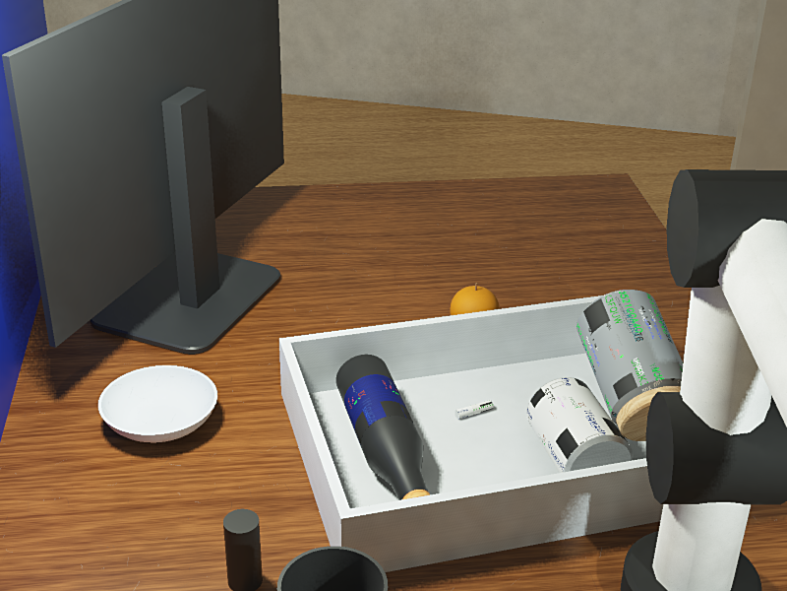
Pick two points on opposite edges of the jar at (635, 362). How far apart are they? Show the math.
True size ≈ 8.3 cm
Endpoints: (596, 379), (675, 347)
Apparent size = √((675 − 596)² + (379 − 347)²) = 85 px
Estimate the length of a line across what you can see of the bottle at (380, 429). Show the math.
True size ≈ 5.7 cm
Endpoints: (358, 439), (410, 418)
Apparent size = √((410 − 358)² + (439 − 418)²) = 56 px
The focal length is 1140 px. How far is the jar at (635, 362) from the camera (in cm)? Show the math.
Distance = focal length × true size / apparent size = 1140 × 8.3 / 85 = 111.3 cm
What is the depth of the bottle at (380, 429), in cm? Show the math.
Distance = focal length × true size / apparent size = 1140 × 5.7 / 56 = 116.0 cm
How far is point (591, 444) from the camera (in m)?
1.116
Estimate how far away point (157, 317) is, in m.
1.415
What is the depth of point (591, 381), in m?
1.326
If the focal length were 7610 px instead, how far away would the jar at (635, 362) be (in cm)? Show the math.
Distance = focal length × true size / apparent size = 7610 × 8.3 / 85 = 743.1 cm
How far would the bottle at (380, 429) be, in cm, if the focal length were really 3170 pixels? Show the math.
Distance = focal length × true size / apparent size = 3170 × 5.7 / 56 = 322.7 cm
